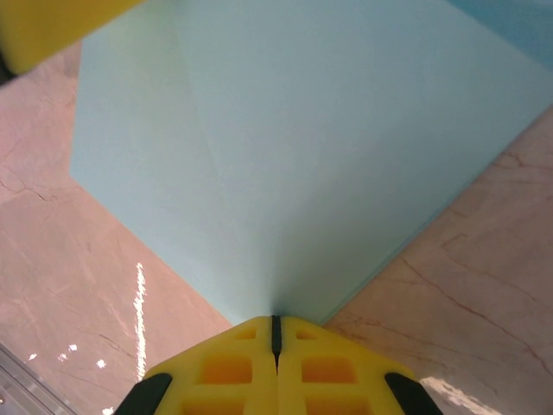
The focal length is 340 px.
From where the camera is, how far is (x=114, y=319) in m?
0.140

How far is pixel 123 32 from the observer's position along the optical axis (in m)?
0.082

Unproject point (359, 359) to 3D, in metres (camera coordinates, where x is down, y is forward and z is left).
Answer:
(0.030, 0.068, -0.017)

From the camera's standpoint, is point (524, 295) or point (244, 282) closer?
point (524, 295)

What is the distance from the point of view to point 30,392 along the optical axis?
0.807ft

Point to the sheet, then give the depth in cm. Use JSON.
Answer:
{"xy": [285, 146], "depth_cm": 7.2}

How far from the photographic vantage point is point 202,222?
0.093 metres

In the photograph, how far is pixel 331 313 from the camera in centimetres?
8.3

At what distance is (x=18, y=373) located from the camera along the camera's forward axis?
243 millimetres

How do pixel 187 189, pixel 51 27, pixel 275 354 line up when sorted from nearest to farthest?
1. pixel 51 27
2. pixel 275 354
3. pixel 187 189

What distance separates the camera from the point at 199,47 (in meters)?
0.074

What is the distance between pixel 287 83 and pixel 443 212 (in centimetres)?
3.9

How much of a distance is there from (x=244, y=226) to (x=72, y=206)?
0.075 metres

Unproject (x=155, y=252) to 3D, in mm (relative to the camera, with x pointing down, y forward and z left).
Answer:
(14, 109, 37)

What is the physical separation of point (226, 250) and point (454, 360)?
0.196 ft

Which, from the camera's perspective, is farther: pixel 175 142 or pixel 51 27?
pixel 175 142

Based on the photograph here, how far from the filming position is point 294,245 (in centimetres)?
8.1
